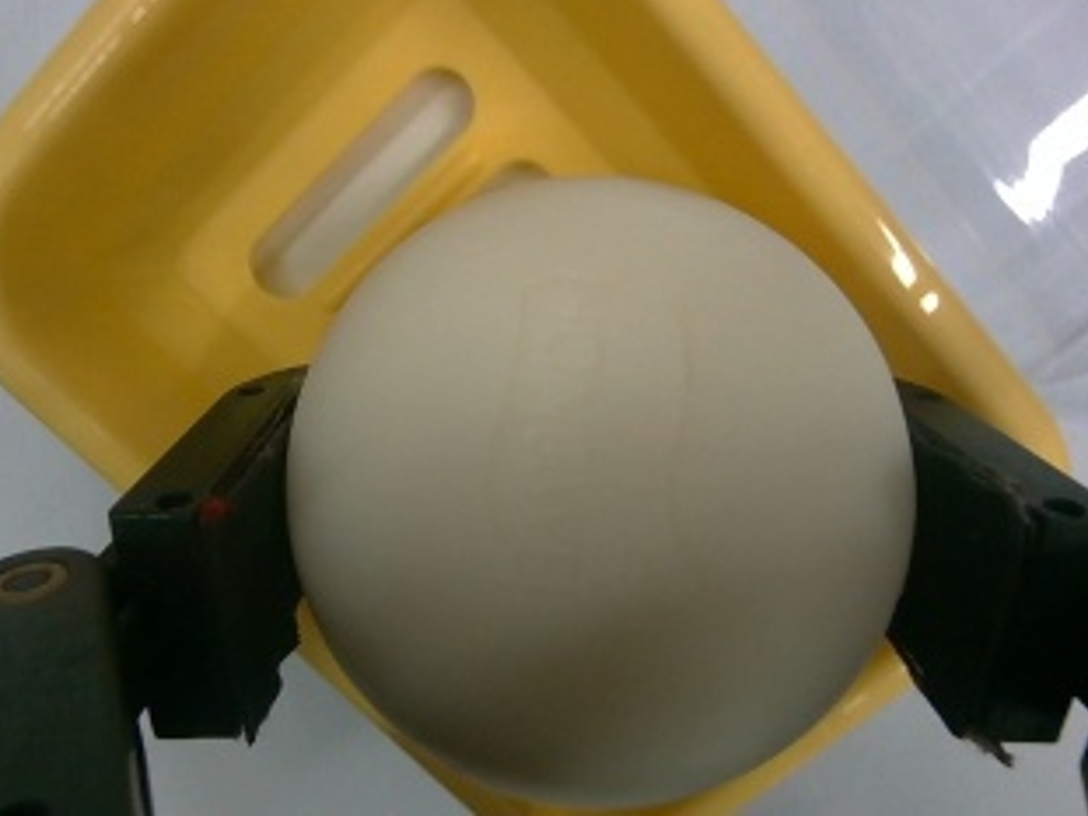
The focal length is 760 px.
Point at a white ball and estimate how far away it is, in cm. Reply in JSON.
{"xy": [603, 474], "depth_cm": 6.9}
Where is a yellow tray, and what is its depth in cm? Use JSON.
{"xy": [215, 85], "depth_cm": 9.6}
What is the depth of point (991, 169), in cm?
12.1
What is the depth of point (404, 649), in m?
0.07
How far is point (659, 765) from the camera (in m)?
0.07
